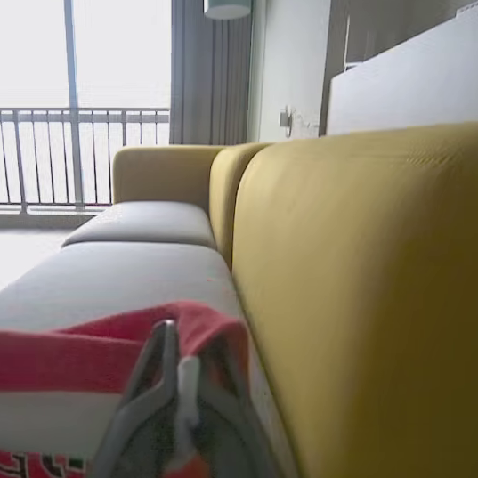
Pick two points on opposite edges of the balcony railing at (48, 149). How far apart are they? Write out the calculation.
Actual size ≈ 75.2 cm
Edge pixels: (48, 109), (48, 208)
Size in pixels = 208 − 109 = 99 px
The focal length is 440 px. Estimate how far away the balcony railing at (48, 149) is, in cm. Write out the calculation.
Distance = focal length × actual size ÷ size in pixels = 440 × 75.2 ÷ 99 = 334.2 cm
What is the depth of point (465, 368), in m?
0.314
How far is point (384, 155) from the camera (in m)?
0.392
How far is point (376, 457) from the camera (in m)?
0.353
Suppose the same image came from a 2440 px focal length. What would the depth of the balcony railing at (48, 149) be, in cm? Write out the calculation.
Distance = focal length × actual size ÷ size in pixels = 2440 × 75.2 ÷ 99 = 1853.4 cm
